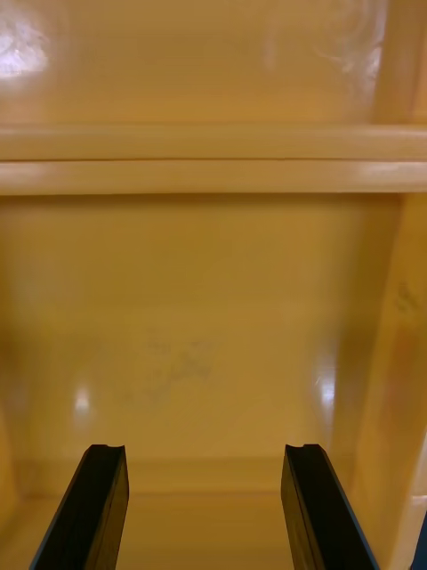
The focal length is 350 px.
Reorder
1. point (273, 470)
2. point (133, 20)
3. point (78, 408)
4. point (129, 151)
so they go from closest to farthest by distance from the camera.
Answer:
1. point (129, 151)
2. point (133, 20)
3. point (78, 408)
4. point (273, 470)

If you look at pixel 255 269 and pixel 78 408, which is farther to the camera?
pixel 78 408

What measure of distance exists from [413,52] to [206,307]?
20.3 cm

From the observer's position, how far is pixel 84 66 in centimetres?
20.3

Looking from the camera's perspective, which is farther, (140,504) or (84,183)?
(140,504)

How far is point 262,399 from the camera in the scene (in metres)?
0.285

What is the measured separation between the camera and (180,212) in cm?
23.4

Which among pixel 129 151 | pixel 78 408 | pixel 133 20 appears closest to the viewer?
pixel 129 151

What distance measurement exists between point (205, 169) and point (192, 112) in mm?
72

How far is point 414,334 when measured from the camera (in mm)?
234

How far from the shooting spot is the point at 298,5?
0.640 ft

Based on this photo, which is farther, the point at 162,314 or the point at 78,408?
the point at 78,408

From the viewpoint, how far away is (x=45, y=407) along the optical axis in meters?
0.284

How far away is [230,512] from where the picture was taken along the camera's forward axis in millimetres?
309

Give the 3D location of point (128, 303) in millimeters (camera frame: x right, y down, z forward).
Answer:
(-56, 13, 254)

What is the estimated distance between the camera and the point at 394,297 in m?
0.251

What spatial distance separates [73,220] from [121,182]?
8.6 centimetres

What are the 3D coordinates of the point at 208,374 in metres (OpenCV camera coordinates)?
(0.002, 0.070, 0.276)

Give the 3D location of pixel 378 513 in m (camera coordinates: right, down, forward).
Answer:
(0.141, 0.186, 0.282)

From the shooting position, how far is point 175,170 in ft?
0.531

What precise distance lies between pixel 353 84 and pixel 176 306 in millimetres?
182

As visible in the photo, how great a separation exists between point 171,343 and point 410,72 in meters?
0.234

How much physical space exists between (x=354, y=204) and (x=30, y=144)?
19.5 cm
